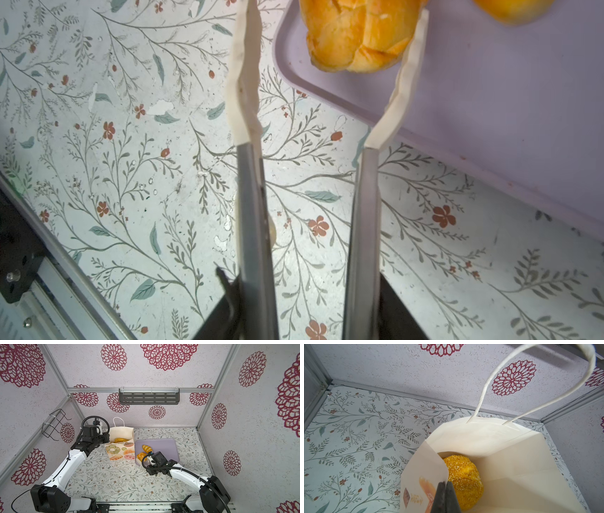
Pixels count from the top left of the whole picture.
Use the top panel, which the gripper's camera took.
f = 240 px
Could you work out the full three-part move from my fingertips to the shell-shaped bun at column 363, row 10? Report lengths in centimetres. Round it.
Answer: 3 cm to the right / 9 cm up / 10 cm forward.
